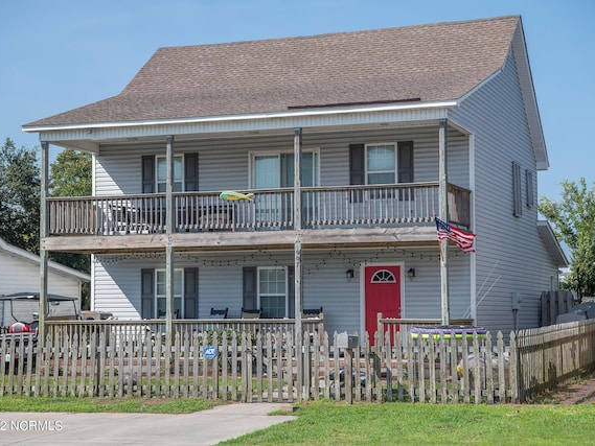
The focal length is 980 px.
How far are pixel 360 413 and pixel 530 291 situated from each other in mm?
17682

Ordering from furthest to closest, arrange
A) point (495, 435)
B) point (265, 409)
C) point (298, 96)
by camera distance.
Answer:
point (298, 96) > point (265, 409) > point (495, 435)

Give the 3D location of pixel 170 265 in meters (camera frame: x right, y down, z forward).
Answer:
(-3.12, 1.06, 24.20)

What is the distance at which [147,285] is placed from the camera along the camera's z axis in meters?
28.0

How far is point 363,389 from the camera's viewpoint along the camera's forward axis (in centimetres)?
1631

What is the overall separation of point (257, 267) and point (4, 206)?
21.9m

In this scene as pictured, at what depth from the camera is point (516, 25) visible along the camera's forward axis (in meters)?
28.4

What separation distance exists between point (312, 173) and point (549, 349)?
10347 mm

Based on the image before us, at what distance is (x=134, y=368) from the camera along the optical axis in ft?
66.3

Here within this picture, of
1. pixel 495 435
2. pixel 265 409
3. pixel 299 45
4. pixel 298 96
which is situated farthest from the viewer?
pixel 299 45

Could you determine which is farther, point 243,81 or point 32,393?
point 243,81

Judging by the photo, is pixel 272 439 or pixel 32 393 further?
pixel 32 393

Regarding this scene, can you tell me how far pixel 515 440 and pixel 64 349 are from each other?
9.51 meters

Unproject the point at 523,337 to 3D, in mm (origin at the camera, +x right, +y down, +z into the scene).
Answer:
(3708, 1888, 16092)

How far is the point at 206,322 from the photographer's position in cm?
2360

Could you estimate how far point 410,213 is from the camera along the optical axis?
2317 centimetres

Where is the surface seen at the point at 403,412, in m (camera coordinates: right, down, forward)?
(1.59, 2.85, 14.78)

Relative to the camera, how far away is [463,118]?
78.8 feet

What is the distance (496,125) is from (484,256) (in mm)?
3989

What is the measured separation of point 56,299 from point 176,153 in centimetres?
574

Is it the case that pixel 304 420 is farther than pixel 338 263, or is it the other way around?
pixel 338 263

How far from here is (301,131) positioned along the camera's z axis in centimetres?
2342

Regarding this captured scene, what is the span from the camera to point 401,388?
16.1 m
